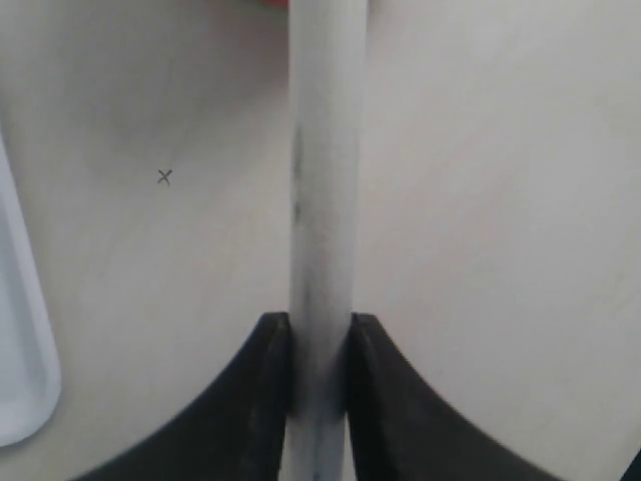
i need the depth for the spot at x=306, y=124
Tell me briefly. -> Its depth is about 3.5 inches.
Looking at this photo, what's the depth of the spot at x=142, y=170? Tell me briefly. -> Maybe 10.0 inches.
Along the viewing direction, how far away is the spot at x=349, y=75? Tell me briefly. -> That's 3.4 inches.
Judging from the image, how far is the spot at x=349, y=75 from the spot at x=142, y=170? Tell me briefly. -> approx 7.6 inches
